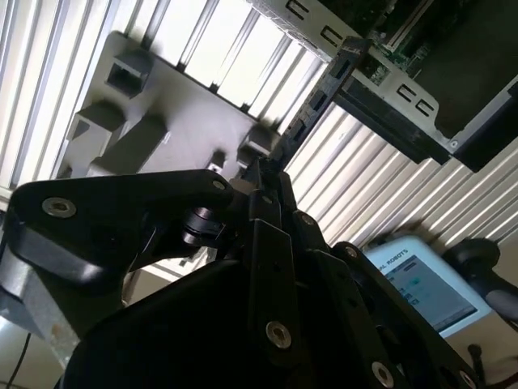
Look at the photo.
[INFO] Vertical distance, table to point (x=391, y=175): 0 millimeters
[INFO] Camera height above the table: 353 millimeters
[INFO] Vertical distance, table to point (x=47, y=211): 297 millimeters
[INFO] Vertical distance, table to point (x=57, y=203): 293 millimeters
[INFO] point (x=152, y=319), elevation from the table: 312 millimeters
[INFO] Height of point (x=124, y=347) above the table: 319 millimeters
